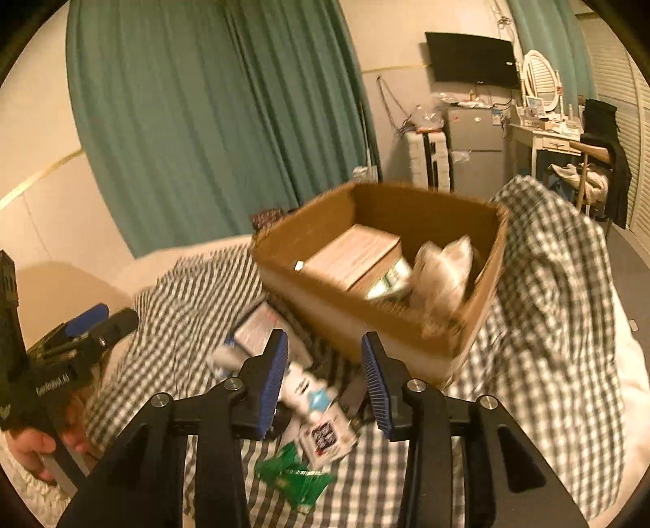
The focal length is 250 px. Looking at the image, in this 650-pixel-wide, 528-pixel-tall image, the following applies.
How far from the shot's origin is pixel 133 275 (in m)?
0.745

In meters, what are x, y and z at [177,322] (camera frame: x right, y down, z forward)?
(-0.310, 0.104, 0.459)

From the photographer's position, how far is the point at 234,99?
1519 millimetres

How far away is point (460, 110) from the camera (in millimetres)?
1178

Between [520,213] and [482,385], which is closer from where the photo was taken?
[482,385]

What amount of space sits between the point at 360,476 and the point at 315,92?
227.3 centimetres

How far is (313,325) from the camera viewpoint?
0.303 m

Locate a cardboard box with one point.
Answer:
(366, 321)

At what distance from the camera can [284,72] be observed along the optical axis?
1594 millimetres

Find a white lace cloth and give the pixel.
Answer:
(447,260)

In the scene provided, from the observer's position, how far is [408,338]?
0.187 metres

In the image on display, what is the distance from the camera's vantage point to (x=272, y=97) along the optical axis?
174.5cm

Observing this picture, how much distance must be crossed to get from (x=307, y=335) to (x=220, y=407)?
25.0 centimetres

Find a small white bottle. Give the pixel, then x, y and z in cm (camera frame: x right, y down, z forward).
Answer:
[309, 390], at (-1.7, 12.8, 25.4)

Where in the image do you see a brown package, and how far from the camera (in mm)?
[354, 256], 290 mm

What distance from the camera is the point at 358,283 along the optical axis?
269 millimetres

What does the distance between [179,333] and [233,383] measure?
1.522ft

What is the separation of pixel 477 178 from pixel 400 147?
26.77 inches

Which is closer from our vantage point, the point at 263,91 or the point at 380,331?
the point at 380,331

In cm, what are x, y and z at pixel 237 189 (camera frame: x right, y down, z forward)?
(-62.2, -60.2, 166.3)

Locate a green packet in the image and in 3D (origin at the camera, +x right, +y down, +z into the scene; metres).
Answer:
[293,475], at (-0.033, 0.214, 0.201)

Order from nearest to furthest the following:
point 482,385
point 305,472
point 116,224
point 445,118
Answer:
1. point 305,472
2. point 482,385
3. point 116,224
4. point 445,118
